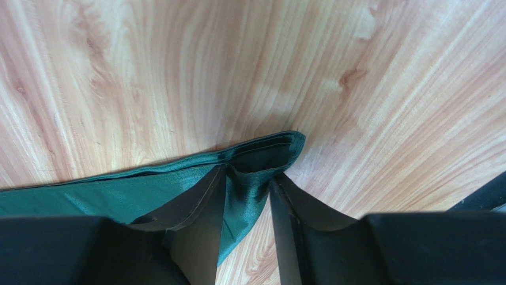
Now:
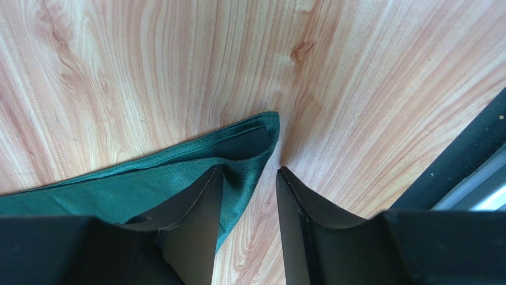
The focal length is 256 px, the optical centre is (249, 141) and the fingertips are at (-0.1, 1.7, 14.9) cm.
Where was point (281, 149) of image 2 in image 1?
[314, 169]
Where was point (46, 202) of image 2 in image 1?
[56, 198]
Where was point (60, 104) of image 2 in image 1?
[87, 109]
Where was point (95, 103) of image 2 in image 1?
[124, 110]
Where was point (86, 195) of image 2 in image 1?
[96, 194]
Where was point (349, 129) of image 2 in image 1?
[388, 156]
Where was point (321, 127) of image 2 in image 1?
[359, 151]
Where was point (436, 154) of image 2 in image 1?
[476, 187]
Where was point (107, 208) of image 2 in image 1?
[117, 207]
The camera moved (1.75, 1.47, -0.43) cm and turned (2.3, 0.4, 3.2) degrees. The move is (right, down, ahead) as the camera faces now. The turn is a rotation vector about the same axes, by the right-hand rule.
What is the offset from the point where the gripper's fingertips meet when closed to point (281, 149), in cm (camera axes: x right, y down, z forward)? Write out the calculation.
Same point in image 1: (314, 169)
Lens distortion: small
With the camera's turn undone = (314, 169) rotated by (-2.3, -0.4, -3.2) degrees = (314, 176)
Disparity in x = 314 - 281 = 33 px
Pixels from centre = 314 - 249 = 65 px
Depth = (focal length * move right - pixels from centre * move ahead) / disparity = (256 * 1.75 - 65 * (-0.43)) / 33 = (448 - (-27.95)) / 33 = 475.95 / 33 = 14.4 cm
Right of the camera = (x - centre x) * depth / focal length = (281 - 249) * 14.4 / 256 = 1.8 cm
Down from the camera = (y - centre y) * depth / focal length = (149 - 141) * 14.4 / 256 = 0.5 cm
From the fingertips = (right, down, depth) - fingertips = (1.8, 0.5, 14.4) - (-0.1, 1.7, 14.9) = (1.9, -1.2, -0.5) cm
Between the fingers? maybe
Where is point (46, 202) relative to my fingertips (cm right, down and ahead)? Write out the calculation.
Same point in image 1: (56, 198)
Lens distortion: small
With the camera's turn undone = (56, 198) rotated by (-2.3, -0.4, -3.2) degrees = (55, 220)
Disparity in y = 220 - 202 = 18 px
Pixels from centre = 220 - 141 = 79 px
Depth = (focal length * move down - pixels from centre * move ahead) / disparity = (256 * 1.47 - 79 * (-0.43)) / 18 = (376.32 - (-33.97)) / 18 = 410.29 / 18 = 22.8 cm
Right of the camera ~ -18.4 cm
Down from the camera ~ 5.5 cm
From the fingertips = (right, down, depth) - fingertips = (-18.4, 5.5, 22.8) - (-0.1, 1.7, 14.9) = (-18.3, 3.8, 7.9) cm
Between the fingers? no
